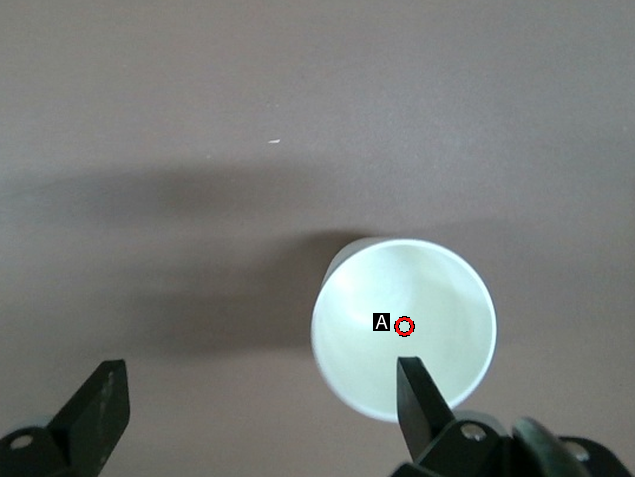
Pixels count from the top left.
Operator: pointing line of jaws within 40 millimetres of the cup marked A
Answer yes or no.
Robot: no
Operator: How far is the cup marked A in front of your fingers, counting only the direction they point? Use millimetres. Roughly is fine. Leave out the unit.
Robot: 93
